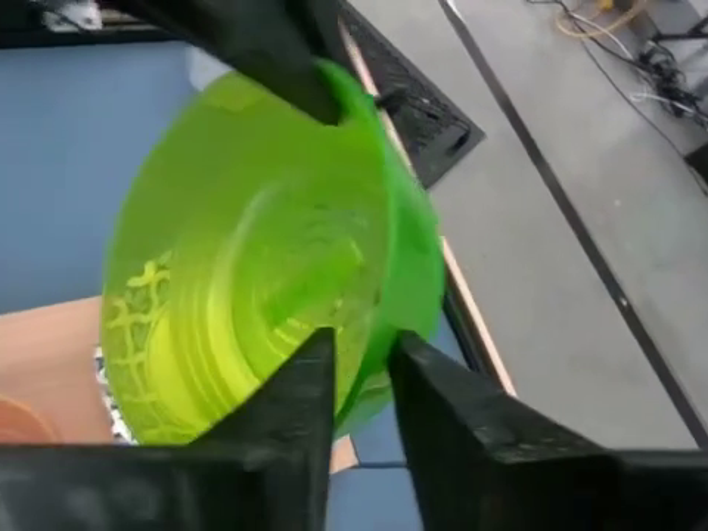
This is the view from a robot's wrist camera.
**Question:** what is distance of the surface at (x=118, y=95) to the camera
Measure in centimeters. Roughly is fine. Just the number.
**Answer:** 52

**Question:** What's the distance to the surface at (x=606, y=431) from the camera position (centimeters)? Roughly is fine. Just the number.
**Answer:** 170

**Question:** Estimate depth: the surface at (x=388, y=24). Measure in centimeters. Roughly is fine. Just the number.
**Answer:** 220

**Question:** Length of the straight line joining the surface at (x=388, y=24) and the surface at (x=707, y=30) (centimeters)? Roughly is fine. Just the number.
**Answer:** 187

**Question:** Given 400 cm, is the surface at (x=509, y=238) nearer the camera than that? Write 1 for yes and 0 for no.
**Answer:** 1

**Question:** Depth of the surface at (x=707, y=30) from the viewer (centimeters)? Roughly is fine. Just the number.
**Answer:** 276

